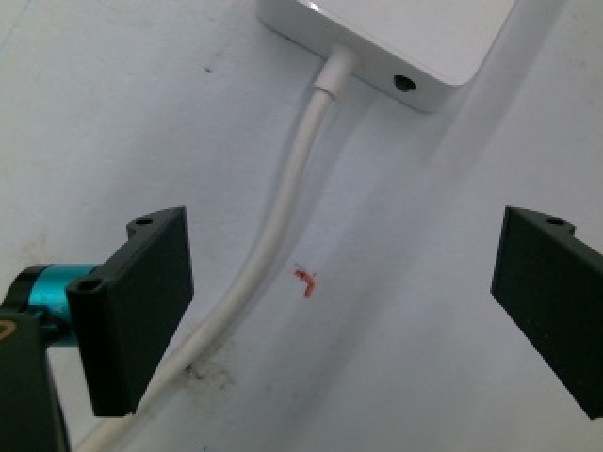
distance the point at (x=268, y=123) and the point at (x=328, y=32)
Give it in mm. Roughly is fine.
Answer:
41 mm
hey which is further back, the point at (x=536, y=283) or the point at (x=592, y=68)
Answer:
the point at (x=592, y=68)
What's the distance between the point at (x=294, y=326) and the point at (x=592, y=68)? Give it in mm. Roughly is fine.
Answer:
163 mm
